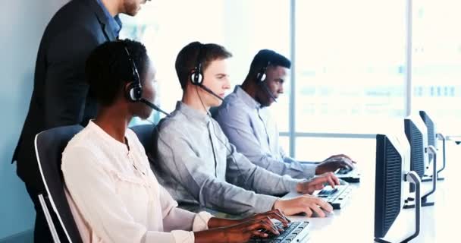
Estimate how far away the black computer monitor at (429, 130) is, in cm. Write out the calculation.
Opposite edges: (424, 110), (434, 147)
True span: about 16.4 cm
Span in pixels = sqrt((434 - 424)^2 + (147 - 110)^2) = 38 px
Focal length: about 620 px
Depth = focal length * true span / span in pixels = 620 * 16.4 / 38 = 267.6 cm
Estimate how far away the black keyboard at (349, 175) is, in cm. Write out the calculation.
Opposite edges: (336, 175), (360, 173)
True span: about 9.9 cm
Span in pixels = sqrt((360 - 336)^2 + (175 - 173)^2) = 24 px
Depth = focal length * true span / span in pixels = 620 * 9.9 / 24 = 255.8 cm
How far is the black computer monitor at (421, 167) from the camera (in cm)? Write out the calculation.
Opposite edges: (415, 118), (429, 206)
True span: about 31.2 cm
Span in pixels = sqrt((429 - 415)^2 + (206 - 118)^2) = 89 px
Depth = focal length * true span / span in pixels = 620 * 31.2 / 89 = 217.3 cm
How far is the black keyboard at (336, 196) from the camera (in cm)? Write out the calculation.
Opposite edges: (315, 194), (351, 194)
True span: about 12.1 cm
Span in pixels = 351 - 315 = 36 px
Depth = focal length * true span / span in pixels = 620 * 12.1 / 36 = 208.4 cm
